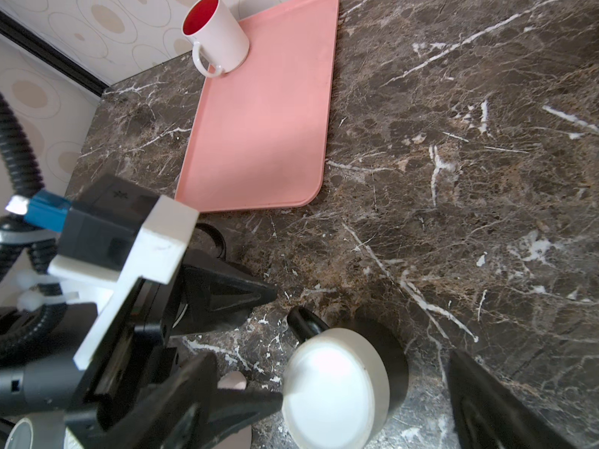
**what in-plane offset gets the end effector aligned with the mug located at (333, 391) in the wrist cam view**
Right 0 in, down 3 in

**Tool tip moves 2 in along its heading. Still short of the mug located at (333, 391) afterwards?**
Nope

